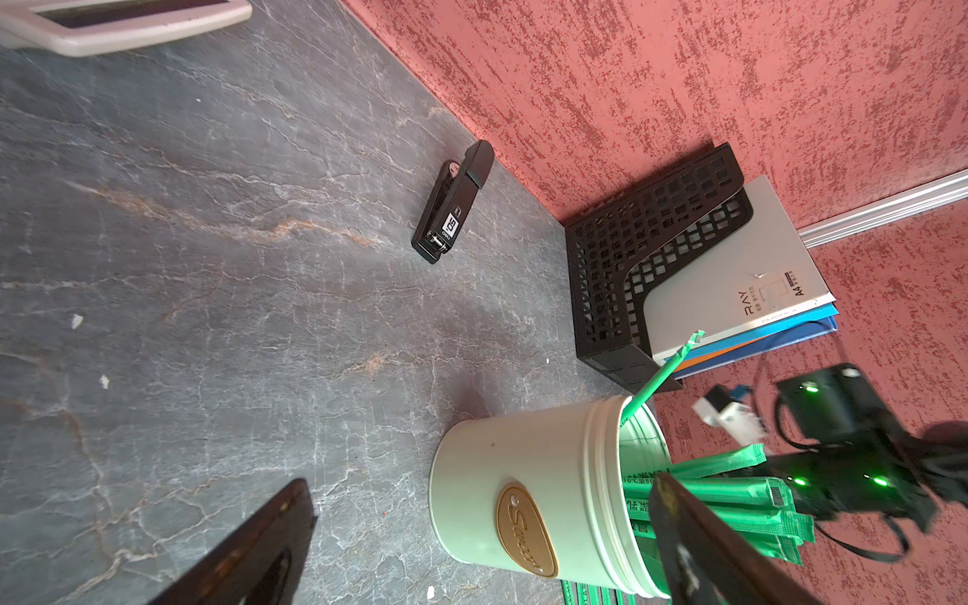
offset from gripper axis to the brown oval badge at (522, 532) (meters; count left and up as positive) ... (-0.027, -0.131)
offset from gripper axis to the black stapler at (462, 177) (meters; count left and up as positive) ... (0.019, 0.034)
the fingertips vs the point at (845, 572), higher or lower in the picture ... higher
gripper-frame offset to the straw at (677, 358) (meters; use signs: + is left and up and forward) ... (-0.124, -0.039, 0.114)
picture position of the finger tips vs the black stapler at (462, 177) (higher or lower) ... lower
